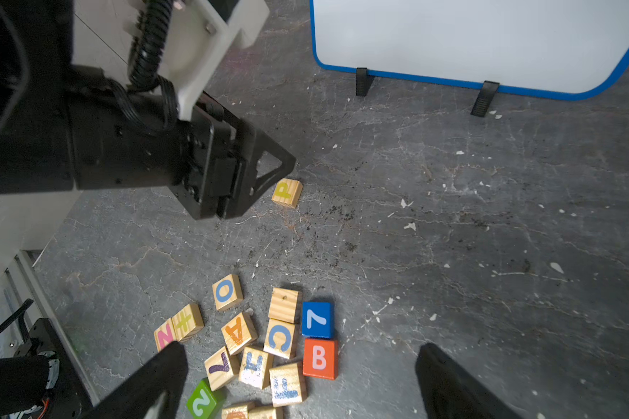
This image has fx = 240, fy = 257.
<question>Moving forward 4.6 cm along where it's aimed, does the hand stay short of the wooden block seen at (223, 363)? True or false?</question>
<answer>True</answer>
<question>Is the wooden block seen at (223, 363) located on the left relative to the gripper in this image? True or false?</question>
<answer>True</answer>
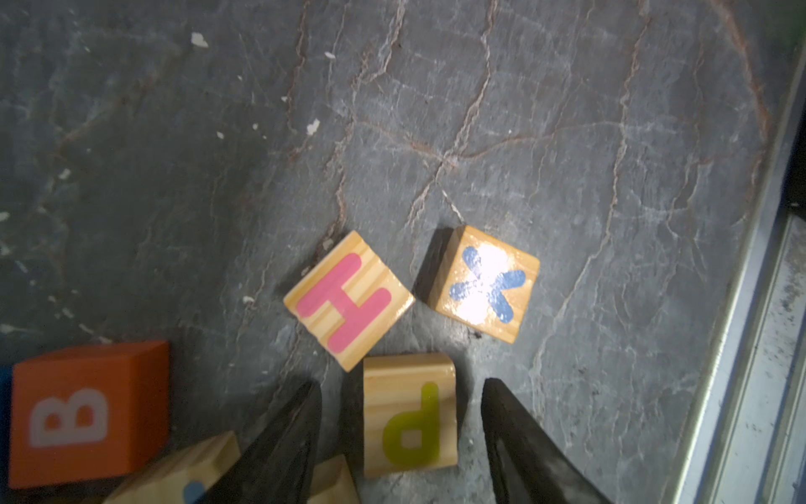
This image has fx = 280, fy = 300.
<question>Is the wooden block seen at (351, 298) located on the left relative to the gripper in this image? True or false?</question>
<answer>True</answer>
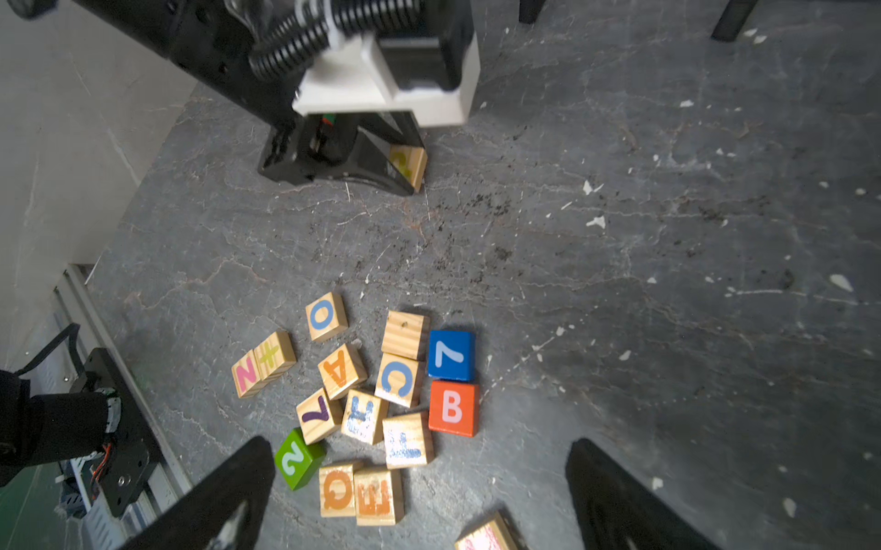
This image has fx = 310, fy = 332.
<question>Is the wooden block seen at (408, 442) located on the left relative to the gripper in this image? True or false?</question>
<answer>True</answer>
